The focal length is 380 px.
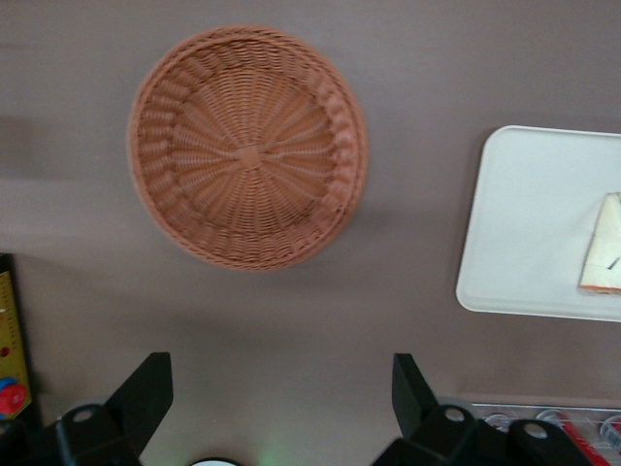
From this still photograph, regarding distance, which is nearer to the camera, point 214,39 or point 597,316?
point 214,39

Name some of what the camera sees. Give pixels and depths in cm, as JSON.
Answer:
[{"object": "basket", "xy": [247, 147], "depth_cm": 48.9}, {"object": "tray", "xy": [535, 223], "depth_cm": 52.7}, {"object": "sandwich", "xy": [604, 248], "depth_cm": 53.0}]

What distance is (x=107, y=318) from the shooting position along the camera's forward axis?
0.584 m

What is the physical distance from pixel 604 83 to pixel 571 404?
489 mm

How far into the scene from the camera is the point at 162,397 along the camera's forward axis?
142mm

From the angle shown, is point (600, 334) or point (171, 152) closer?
point (171, 152)

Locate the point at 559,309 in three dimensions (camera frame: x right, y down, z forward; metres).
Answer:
(0.370, 0.107, 0.563)

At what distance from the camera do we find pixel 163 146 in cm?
48.7

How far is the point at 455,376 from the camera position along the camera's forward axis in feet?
1.969

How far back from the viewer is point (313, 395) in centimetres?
61.6

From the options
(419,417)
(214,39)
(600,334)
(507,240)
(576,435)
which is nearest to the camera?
(419,417)

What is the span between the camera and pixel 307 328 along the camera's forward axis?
58.2cm

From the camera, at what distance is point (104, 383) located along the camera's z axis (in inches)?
24.31

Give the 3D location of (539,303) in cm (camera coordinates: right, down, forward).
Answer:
(33.9, 9.8, 56.1)

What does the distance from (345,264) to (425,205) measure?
0.140 meters

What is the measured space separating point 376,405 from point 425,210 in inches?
13.07

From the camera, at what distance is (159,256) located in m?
0.554

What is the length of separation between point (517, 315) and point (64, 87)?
28.13 inches
